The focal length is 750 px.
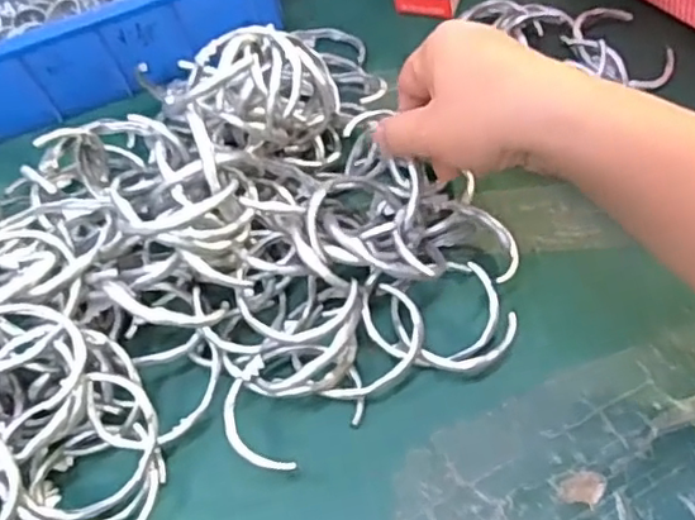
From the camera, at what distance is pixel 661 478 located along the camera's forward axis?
32.6 centimetres

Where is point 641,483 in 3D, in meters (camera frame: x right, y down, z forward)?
(0.130, 0.098, 0.326)

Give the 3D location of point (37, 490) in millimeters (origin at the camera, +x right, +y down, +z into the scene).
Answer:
(-141, 105, 355)

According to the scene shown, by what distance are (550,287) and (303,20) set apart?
0.27 m

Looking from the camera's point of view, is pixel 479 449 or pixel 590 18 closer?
pixel 479 449

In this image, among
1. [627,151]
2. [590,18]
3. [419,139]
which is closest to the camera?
[627,151]

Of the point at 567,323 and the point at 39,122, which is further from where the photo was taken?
the point at 39,122

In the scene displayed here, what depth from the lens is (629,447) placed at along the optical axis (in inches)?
13.13

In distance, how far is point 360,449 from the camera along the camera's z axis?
0.35 meters

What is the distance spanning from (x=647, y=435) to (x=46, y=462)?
0.906ft

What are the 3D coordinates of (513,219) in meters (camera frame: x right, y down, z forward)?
(0.092, -0.023, 0.408)

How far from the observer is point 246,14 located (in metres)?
0.47

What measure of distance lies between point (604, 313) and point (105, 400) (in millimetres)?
247

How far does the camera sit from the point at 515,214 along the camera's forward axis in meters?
0.41

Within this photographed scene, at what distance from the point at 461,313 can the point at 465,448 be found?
70 mm

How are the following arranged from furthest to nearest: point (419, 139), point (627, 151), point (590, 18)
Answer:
point (590, 18) > point (419, 139) > point (627, 151)

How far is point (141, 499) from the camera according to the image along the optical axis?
34.8 cm

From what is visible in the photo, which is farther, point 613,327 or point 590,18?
point 590,18

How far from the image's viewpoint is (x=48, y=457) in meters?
0.36

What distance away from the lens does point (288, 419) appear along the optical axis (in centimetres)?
36.3

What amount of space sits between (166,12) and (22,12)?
125 millimetres

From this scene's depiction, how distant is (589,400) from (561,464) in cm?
3.4

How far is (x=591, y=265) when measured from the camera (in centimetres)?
38.2
